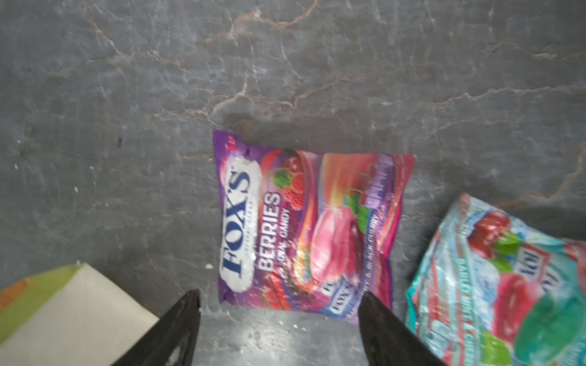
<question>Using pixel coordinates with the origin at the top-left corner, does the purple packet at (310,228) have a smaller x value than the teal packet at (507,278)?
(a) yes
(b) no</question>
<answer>a</answer>
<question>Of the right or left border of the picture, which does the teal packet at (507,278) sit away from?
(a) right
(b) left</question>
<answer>b</answer>
